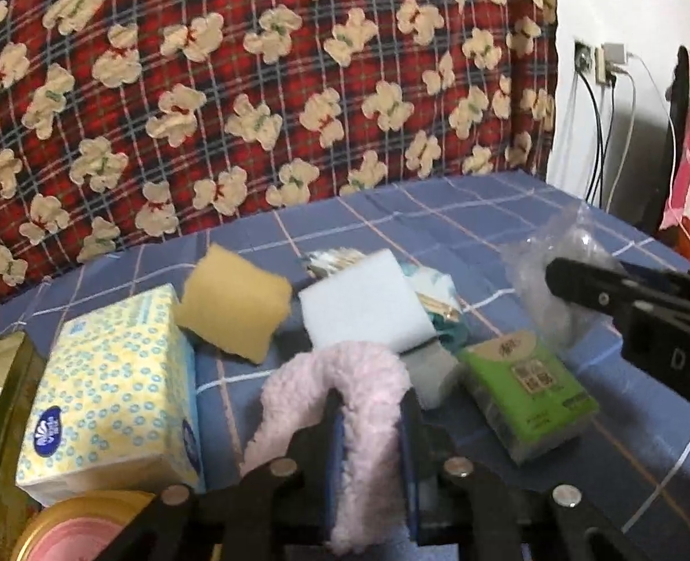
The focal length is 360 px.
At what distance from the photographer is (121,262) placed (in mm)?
365

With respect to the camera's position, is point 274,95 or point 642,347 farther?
point 274,95

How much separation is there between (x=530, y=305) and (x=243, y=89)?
0.38m

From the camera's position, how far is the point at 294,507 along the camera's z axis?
0.07m

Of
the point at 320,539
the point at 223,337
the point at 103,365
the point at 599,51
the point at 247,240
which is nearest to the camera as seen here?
the point at 320,539

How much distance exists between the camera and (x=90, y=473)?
0.321 ft

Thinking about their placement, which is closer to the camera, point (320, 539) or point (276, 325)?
point (320, 539)

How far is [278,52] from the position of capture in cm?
36.0

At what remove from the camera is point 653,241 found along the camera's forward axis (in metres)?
0.33

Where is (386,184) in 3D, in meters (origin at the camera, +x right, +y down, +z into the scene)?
(0.060, -0.144, 0.512)

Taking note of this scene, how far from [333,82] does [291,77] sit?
5.6 centimetres

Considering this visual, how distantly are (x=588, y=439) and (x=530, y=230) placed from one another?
274 mm

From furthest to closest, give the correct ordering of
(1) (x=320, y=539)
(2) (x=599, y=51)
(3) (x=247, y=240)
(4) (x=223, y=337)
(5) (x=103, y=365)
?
1. (2) (x=599, y=51)
2. (3) (x=247, y=240)
3. (4) (x=223, y=337)
4. (5) (x=103, y=365)
5. (1) (x=320, y=539)

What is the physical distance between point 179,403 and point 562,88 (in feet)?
2.59

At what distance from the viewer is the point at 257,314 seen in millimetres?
200

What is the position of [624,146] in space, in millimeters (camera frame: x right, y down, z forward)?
(657, -343, 610)

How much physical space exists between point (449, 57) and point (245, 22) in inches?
11.33

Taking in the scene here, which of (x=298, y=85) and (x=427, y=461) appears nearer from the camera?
(x=427, y=461)

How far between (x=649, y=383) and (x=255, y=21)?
0.51m

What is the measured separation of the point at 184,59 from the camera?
0.31 m

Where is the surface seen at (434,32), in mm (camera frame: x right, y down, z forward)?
(116, -355, 399)

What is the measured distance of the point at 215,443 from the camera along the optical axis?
0.536 ft

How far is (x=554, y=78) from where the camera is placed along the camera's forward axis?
0.47 metres
